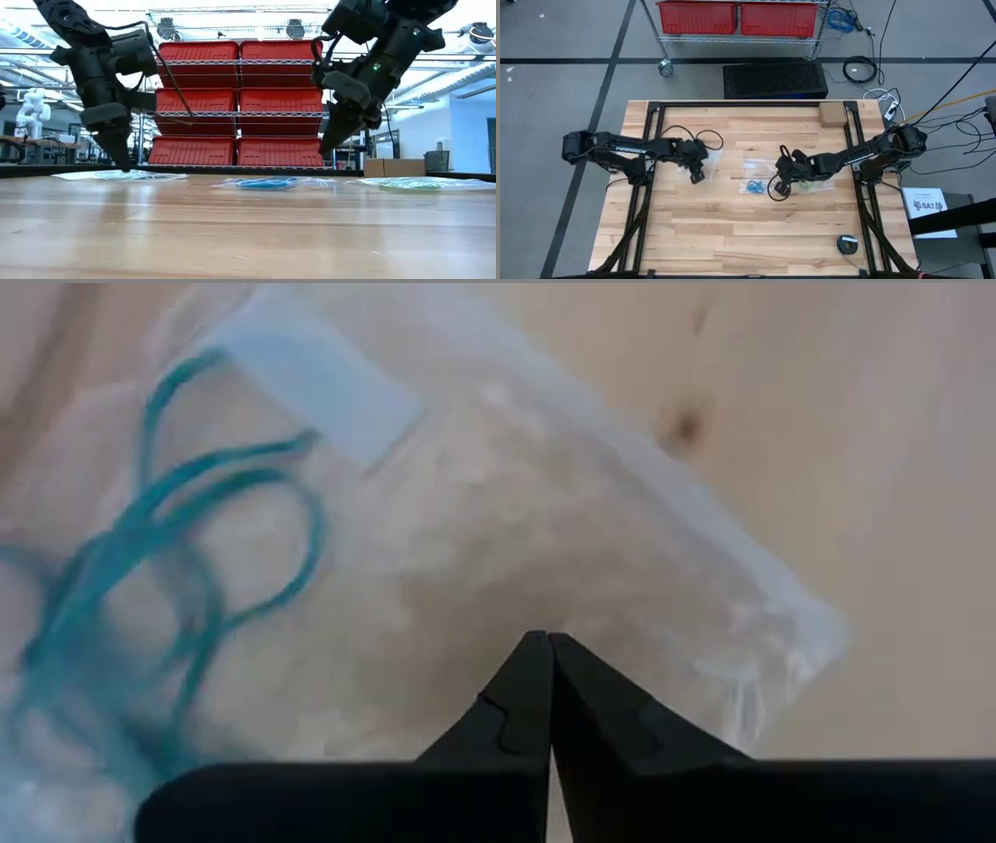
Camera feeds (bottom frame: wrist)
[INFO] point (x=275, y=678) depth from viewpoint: 11.3 centimeters
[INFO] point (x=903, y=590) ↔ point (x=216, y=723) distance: 16.1 centimeters
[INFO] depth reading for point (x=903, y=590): 11.6 centimeters
